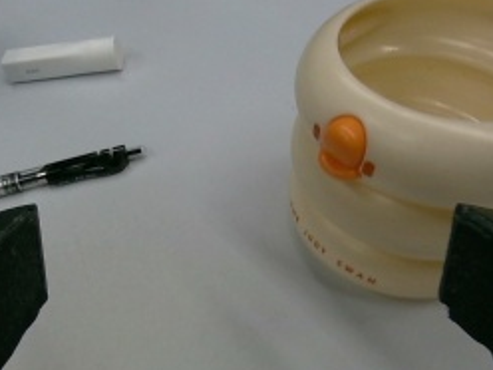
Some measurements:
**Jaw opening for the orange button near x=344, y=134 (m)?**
0.014 m

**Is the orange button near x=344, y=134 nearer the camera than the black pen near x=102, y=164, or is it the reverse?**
the orange button

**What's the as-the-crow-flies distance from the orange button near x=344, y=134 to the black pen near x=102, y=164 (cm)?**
15.9 cm

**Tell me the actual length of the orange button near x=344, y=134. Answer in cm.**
2.1 cm

